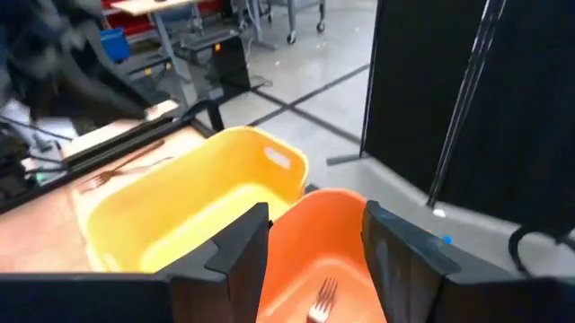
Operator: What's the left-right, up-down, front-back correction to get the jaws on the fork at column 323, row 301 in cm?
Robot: It needs 3 cm right, 24 cm down and 19 cm forward.
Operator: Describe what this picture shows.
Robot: A gripper is held over an orange container with a fork in it, beside a yellow container, with dark panels and a pale floor behind.
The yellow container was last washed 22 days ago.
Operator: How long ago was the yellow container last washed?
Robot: 22 days ago
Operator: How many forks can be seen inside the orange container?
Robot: One
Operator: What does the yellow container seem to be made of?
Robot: Plastic
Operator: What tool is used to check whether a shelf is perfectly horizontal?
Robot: A spirit level
